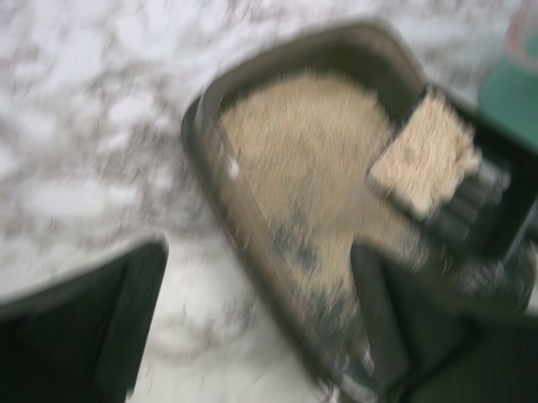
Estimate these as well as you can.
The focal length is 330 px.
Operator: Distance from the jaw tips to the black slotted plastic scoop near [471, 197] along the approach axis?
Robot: 0.078 m
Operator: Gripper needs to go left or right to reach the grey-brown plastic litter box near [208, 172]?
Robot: left
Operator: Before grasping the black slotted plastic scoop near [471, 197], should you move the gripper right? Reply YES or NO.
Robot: YES
